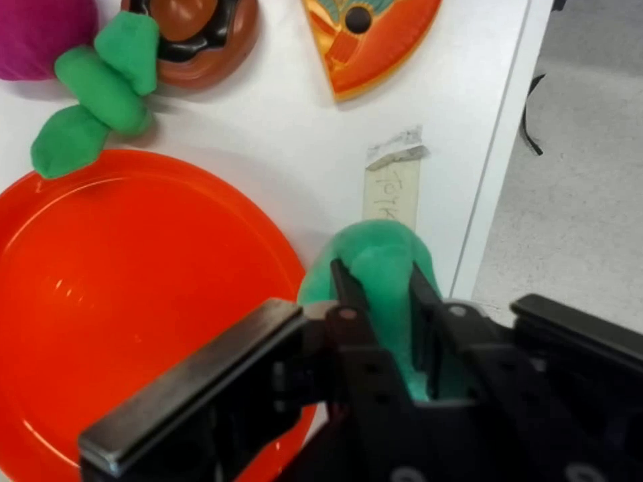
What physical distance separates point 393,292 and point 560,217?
1.00 metres

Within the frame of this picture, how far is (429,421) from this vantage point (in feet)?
0.30

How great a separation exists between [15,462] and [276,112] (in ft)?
0.70

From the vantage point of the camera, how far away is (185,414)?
0.294 ft

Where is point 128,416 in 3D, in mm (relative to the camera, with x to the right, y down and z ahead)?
(-35, 32, 89)

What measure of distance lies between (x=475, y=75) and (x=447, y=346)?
14.9cm

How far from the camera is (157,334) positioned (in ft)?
0.79

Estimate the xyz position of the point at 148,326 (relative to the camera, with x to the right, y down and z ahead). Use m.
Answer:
(-0.087, 0.043, 0.241)

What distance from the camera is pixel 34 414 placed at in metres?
0.25

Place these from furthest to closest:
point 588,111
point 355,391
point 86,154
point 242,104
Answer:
point 588,111
point 242,104
point 86,154
point 355,391

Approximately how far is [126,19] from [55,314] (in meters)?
0.15

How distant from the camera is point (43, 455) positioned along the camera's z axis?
0.24 meters

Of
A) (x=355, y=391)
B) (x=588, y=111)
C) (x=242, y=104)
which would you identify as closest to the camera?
(x=355, y=391)

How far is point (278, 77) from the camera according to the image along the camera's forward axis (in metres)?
0.23

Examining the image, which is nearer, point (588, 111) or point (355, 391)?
point (355, 391)

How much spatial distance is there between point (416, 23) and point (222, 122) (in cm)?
9.6

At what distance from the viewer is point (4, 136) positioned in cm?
23.7

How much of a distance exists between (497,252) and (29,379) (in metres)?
0.97

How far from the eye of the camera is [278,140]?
0.23 metres

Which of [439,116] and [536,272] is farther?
[536,272]

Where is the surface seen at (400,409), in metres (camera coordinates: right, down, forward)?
(0.014, 0.029, 0.087)

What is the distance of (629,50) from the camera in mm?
985
